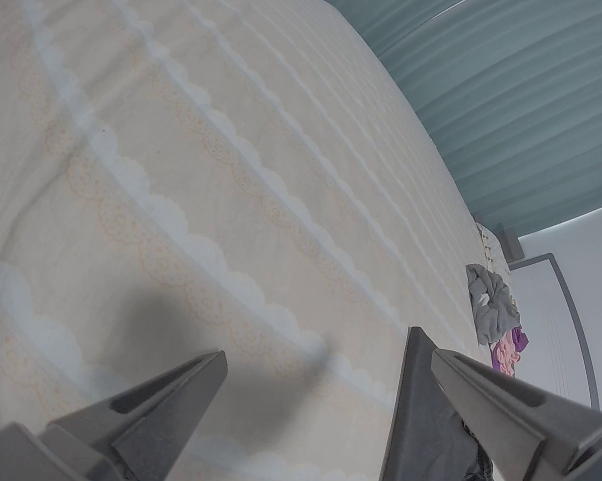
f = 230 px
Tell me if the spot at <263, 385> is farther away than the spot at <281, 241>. No
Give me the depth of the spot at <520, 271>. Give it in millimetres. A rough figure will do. 1116 mm
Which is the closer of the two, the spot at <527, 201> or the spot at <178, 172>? The spot at <178, 172>
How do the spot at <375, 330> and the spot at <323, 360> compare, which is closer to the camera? The spot at <323, 360>
